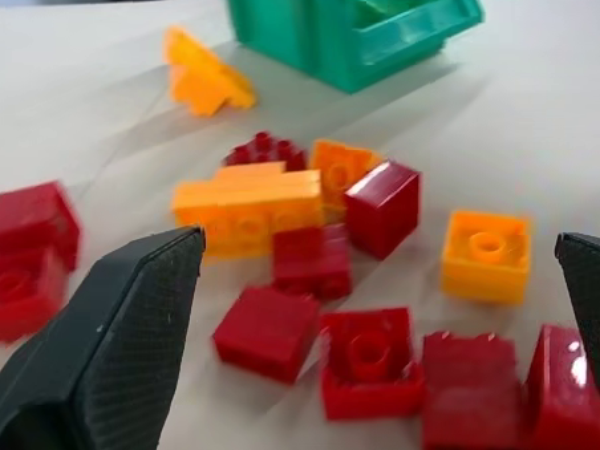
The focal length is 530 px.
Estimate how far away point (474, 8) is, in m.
0.423
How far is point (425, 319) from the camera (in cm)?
21.6
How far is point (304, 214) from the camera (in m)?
0.241
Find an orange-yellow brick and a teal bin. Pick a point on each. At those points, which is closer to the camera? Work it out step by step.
Orange-yellow brick: at (487, 246), depth ≈ 22.5 cm
Teal bin: at (349, 20), depth ≈ 36.5 cm
Compare the depths: 22.5 < 36.5
Closer to the camera: orange-yellow brick
